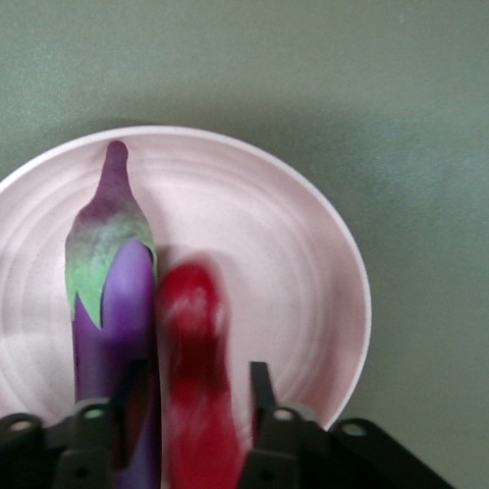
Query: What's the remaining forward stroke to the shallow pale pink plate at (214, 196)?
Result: About 3 cm.
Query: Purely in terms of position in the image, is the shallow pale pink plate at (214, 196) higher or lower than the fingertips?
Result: Higher.
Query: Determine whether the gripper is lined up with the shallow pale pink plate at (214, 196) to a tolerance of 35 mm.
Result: no
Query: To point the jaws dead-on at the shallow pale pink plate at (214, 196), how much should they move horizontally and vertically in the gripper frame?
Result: Right 1 cm; up 8 cm.
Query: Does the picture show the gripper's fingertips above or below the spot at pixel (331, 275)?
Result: Below.
